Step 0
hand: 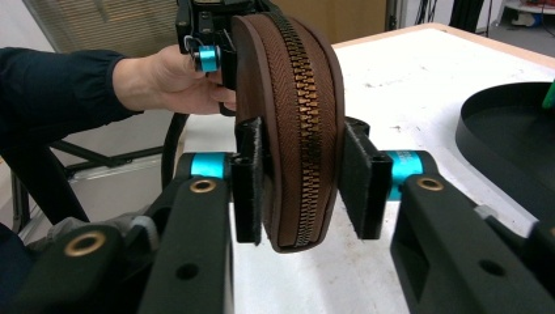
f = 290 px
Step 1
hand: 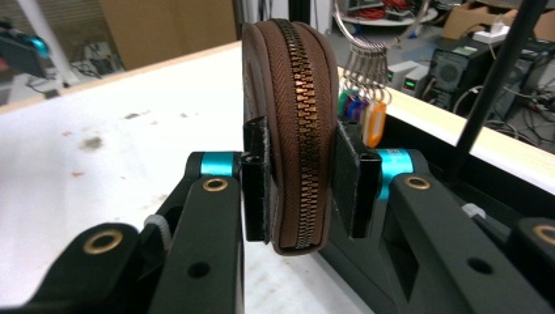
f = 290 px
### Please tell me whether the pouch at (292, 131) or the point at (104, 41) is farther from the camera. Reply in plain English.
The point at (104, 41) is farther.

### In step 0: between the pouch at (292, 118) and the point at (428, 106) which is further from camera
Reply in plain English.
That would be the point at (428, 106).

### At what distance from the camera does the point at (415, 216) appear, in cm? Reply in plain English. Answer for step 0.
Approximately 6.7 cm.

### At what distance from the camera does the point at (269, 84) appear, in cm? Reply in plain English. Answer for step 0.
Close to 9.7 cm.

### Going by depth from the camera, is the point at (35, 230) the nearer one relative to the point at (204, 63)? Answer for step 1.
Yep

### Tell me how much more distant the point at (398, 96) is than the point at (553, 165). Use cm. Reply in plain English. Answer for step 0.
My estimate is 13.8 cm.

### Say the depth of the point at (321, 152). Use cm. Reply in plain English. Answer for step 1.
I'd estimate 9.9 cm.

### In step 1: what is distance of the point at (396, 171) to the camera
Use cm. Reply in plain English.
Roughly 8.4 cm.

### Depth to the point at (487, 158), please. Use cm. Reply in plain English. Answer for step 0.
Maybe 24.5 cm.

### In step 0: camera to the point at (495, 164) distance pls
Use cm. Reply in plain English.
Roughly 23.8 cm from the viewpoint.

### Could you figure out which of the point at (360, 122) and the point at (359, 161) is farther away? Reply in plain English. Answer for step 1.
The point at (360, 122) sits farther back.

